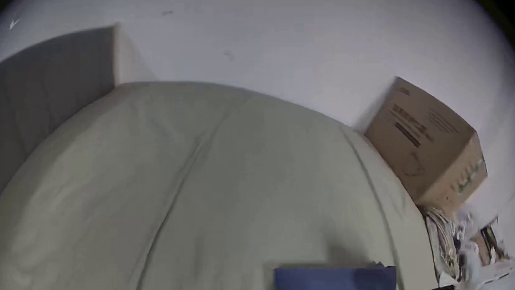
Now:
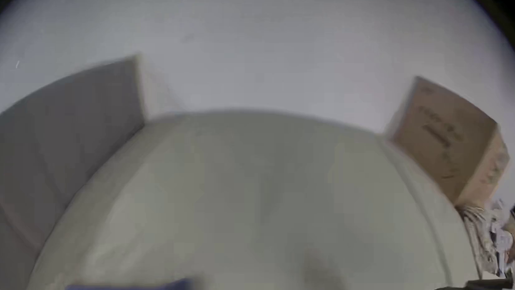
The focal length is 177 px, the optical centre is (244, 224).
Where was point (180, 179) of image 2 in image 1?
[126, 134]
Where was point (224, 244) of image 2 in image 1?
[144, 188]
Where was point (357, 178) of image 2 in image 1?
[306, 152]
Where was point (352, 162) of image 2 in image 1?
[306, 139]
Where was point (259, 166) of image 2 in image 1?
[204, 128]
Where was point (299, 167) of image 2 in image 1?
[245, 133]
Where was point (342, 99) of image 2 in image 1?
[314, 85]
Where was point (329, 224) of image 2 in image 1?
[258, 183]
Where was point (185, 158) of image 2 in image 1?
[138, 117]
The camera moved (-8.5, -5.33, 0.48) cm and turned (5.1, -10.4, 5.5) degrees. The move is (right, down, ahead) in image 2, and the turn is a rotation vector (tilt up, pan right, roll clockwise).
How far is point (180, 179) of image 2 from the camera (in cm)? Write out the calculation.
Same point in image 1: (126, 134)
Lens distortion: too large to triangulate
Depth by eye ≈ 38.3 cm
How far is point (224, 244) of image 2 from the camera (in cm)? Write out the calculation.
Same point in image 1: (144, 188)
Lens distortion: too large to triangulate
Depth by eye ≈ 28.0 cm
